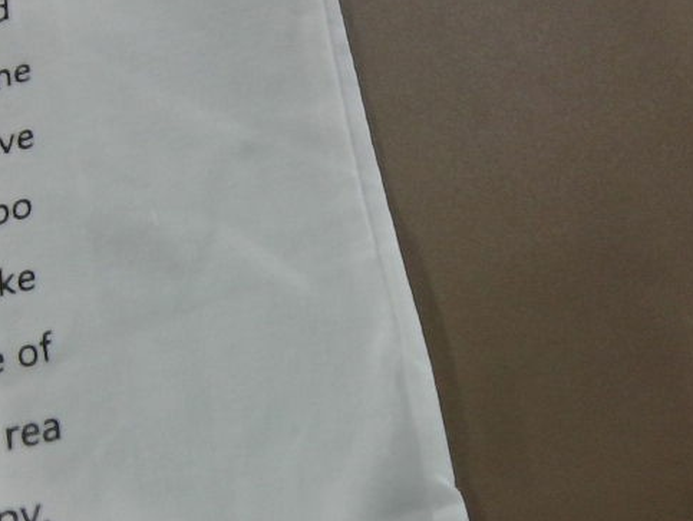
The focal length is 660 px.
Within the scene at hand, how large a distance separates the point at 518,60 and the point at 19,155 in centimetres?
15.5

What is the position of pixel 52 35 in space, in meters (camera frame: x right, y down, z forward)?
(-0.095, -0.073, 0.216)

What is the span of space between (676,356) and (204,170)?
141 millimetres

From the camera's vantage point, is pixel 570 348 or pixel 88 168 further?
pixel 88 168

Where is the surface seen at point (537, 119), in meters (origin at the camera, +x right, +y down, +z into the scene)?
(0.055, -0.040, 0.189)

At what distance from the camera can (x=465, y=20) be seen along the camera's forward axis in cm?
19.8

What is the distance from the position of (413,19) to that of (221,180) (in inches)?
2.99

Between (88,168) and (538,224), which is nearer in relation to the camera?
(538,224)

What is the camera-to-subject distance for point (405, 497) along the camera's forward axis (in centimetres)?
17.0

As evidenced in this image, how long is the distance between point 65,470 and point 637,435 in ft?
0.504

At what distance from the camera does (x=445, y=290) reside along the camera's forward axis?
0.182m

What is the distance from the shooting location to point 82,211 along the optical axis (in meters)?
0.202

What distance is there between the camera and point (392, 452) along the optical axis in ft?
0.565

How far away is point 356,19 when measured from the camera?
0.204 meters

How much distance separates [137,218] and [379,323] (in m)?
0.079

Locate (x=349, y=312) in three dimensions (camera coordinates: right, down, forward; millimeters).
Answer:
(1, 14, 182)

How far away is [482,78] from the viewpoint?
7.62 inches

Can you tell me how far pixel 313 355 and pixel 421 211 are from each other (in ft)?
0.165

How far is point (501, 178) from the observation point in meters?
0.187

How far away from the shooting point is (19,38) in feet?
0.714

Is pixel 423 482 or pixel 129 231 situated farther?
pixel 129 231
